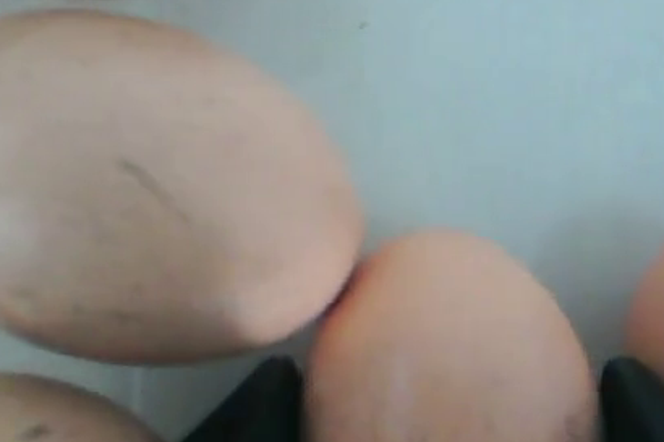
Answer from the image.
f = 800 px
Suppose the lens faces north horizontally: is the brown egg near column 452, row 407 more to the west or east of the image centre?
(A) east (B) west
A
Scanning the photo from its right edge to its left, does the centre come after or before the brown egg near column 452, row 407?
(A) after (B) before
A
